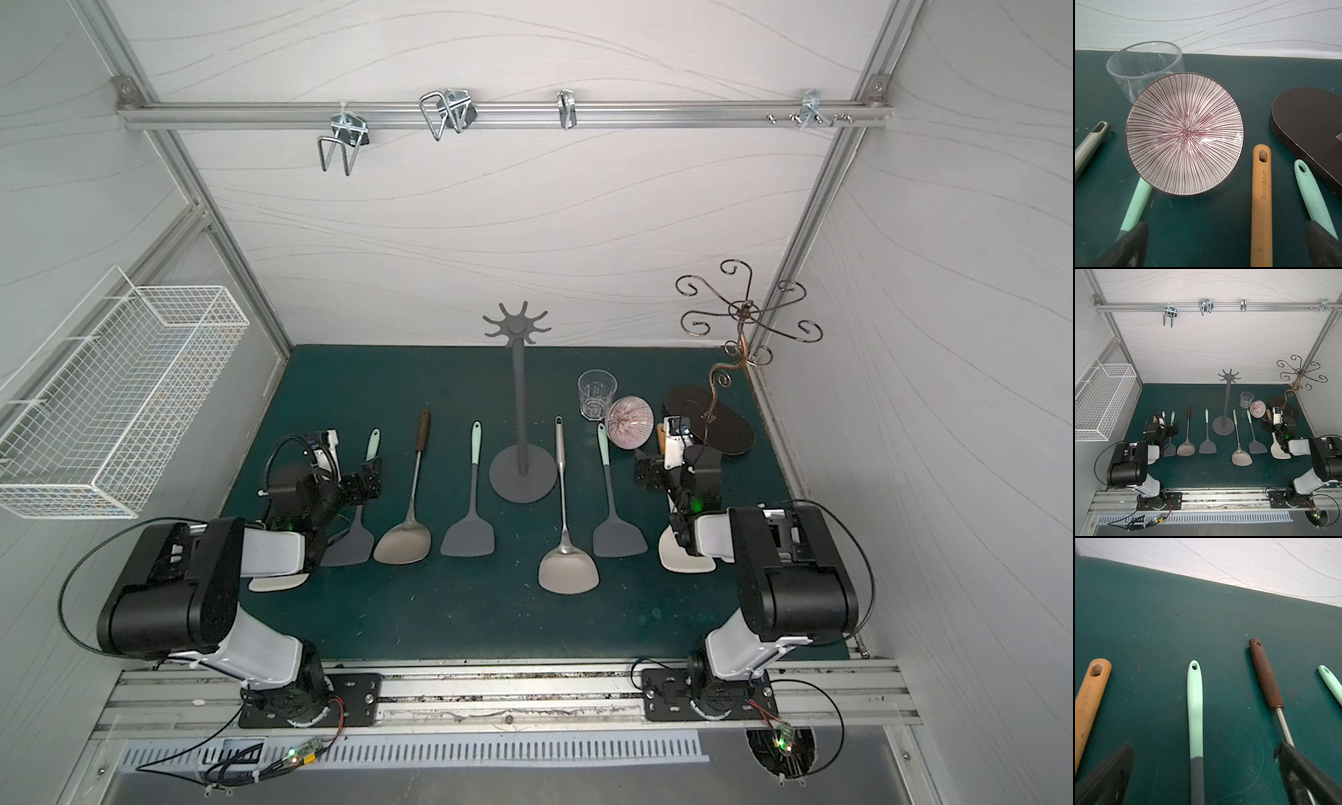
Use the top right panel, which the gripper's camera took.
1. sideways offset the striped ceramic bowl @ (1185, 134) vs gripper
1.8 inches left
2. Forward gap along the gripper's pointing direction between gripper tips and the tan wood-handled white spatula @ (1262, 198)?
2.3 inches
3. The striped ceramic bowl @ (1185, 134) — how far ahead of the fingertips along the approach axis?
3.9 inches
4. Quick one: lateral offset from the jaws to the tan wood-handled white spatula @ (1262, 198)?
1.5 inches right
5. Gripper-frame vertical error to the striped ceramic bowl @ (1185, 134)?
0.5 inches up
